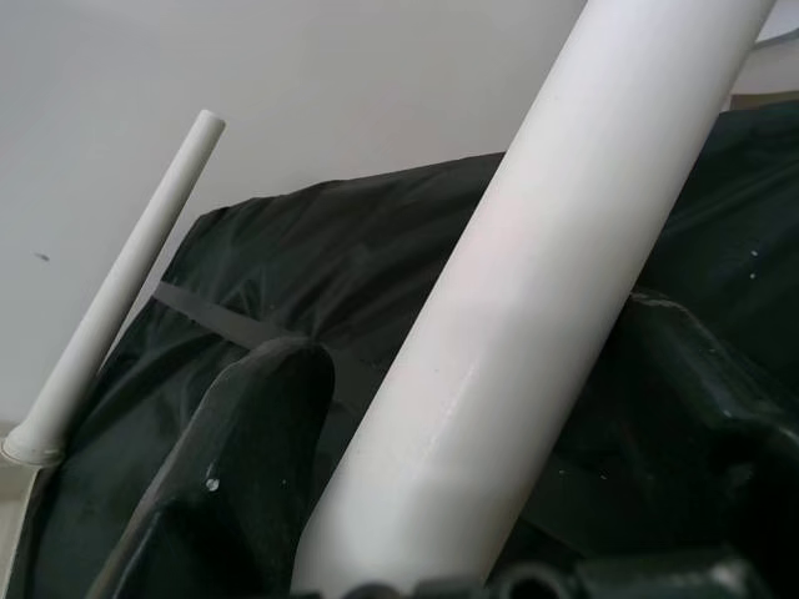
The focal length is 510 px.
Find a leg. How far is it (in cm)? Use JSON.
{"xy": [524, 286], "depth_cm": 8.0}
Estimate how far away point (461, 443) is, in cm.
7.5
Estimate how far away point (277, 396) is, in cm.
7.8
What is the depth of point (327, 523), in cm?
7.8
